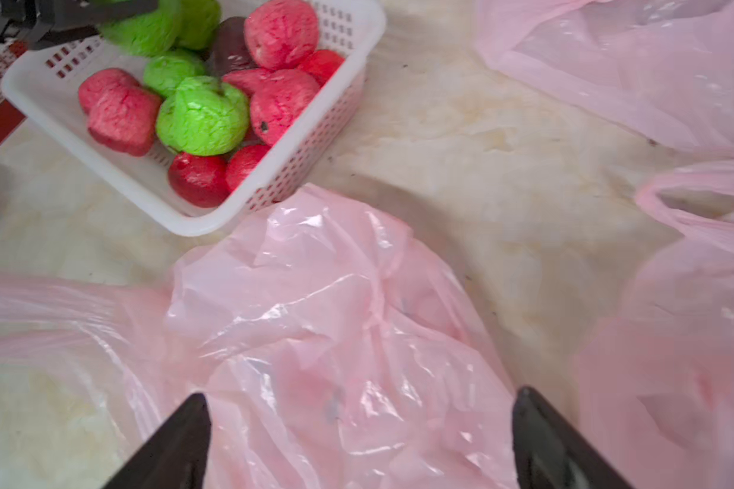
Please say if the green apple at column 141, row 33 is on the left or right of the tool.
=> left
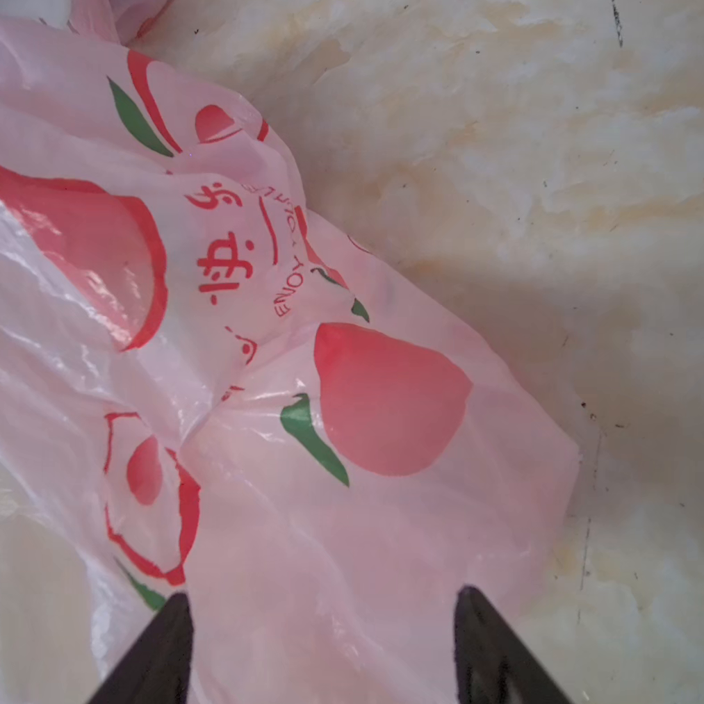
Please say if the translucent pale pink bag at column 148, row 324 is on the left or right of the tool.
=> left
